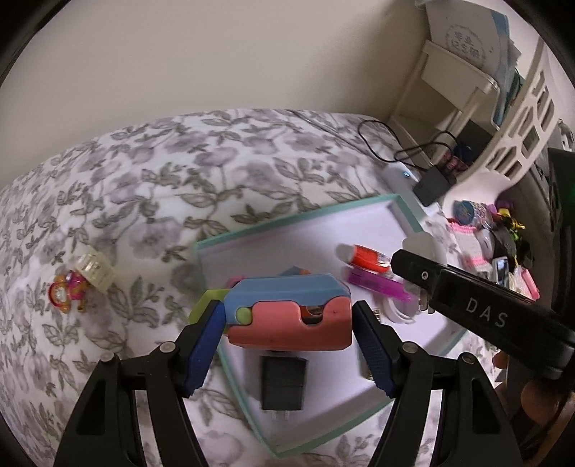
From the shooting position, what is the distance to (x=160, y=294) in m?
0.213

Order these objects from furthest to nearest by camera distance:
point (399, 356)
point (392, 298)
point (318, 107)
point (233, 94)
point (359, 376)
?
point (318, 107)
point (233, 94)
point (392, 298)
point (359, 376)
point (399, 356)

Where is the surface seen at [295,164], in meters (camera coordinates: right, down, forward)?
(0.014, -0.128, 0.327)

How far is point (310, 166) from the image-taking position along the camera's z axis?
32.9cm

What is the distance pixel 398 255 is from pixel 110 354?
0.986ft

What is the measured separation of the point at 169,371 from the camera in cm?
6.2

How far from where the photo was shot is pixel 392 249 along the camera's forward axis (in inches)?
11.22

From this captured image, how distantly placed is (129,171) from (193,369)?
0.350m

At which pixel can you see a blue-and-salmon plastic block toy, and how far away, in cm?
(291, 313), 10.7 cm

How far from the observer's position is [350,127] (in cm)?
42.4

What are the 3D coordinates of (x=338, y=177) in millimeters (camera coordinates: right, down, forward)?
(83, -110, 333)

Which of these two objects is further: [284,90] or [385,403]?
[284,90]

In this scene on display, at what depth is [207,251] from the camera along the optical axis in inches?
9.09

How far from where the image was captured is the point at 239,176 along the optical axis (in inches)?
11.87

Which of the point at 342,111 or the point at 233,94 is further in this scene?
the point at 342,111

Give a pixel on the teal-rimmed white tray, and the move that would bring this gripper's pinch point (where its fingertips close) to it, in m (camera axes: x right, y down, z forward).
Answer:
[306, 216], offset (0.023, -0.071, 0.126)

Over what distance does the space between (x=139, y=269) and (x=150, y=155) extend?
0.208 meters

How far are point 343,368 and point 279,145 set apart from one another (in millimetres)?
342

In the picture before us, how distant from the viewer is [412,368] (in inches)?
2.38
